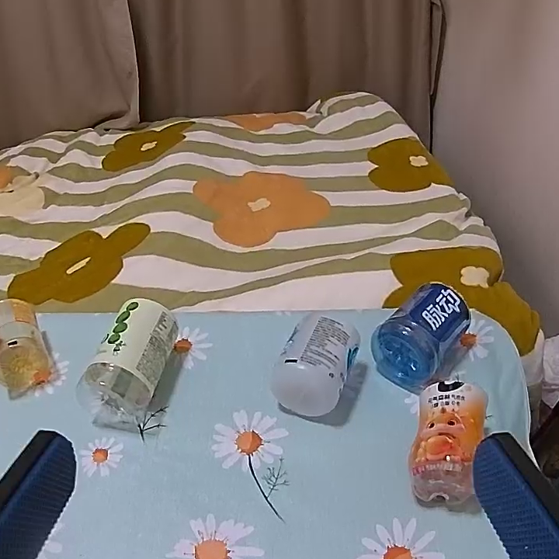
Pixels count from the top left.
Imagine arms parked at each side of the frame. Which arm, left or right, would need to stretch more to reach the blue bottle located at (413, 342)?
left
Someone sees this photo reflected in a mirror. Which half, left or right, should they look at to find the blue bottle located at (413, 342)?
left
